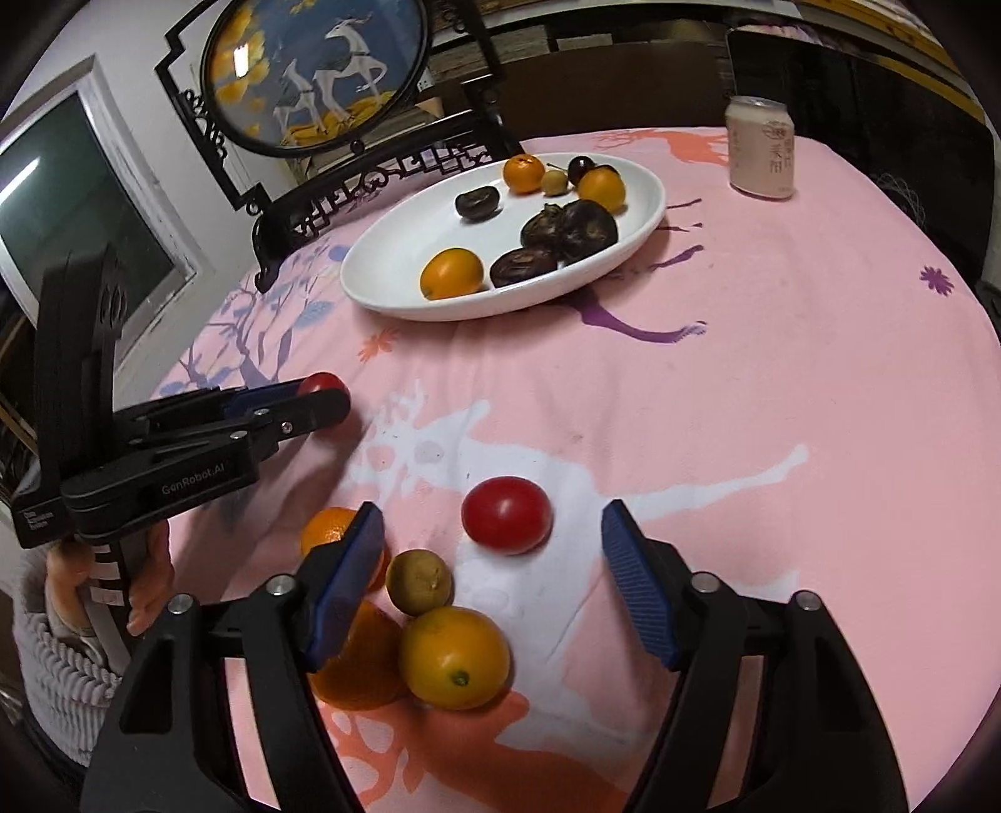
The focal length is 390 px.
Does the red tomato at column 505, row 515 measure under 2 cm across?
No
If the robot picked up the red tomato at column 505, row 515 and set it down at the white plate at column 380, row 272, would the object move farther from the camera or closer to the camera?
Farther
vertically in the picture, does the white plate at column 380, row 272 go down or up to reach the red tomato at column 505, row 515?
Down
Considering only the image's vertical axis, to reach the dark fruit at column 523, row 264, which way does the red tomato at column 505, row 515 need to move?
Up
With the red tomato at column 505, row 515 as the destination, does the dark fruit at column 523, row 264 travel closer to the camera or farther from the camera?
Closer
